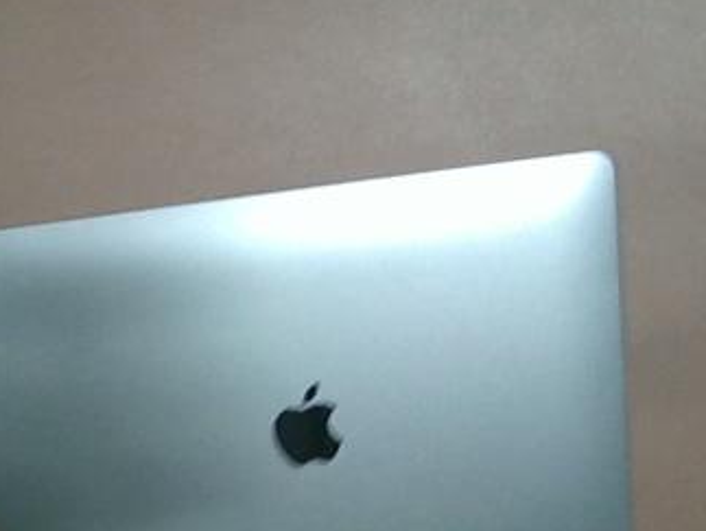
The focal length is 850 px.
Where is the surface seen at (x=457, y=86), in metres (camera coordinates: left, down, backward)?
(-0.045, -0.078, -0.388)

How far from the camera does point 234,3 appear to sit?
0.366 metres

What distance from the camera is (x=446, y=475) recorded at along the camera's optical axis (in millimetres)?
401

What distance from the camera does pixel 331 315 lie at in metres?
0.382

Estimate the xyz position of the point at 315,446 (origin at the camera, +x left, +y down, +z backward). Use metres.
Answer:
(0.017, 0.084, -0.387)

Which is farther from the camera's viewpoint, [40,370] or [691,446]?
[691,446]

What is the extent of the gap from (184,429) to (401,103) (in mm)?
174

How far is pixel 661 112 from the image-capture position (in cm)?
40.7

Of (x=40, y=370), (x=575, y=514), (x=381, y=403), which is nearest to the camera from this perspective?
(x=40, y=370)

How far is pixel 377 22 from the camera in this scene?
37.9 centimetres

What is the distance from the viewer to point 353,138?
382mm

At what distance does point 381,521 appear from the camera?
1.302 ft

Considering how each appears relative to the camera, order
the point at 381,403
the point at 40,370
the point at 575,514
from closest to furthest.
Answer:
the point at 40,370 < the point at 381,403 < the point at 575,514

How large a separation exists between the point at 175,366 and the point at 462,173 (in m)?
0.153

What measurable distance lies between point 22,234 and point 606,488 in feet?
0.972

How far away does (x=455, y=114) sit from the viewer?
38.9 cm

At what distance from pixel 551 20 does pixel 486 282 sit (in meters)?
0.118

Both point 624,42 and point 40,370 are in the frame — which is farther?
point 624,42

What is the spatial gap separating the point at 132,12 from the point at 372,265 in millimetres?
150

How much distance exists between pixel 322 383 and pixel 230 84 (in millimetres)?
138

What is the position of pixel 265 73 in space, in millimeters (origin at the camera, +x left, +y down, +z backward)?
(39, -82, -371)

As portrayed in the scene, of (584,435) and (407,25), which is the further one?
(584,435)

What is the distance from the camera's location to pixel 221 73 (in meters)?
0.368
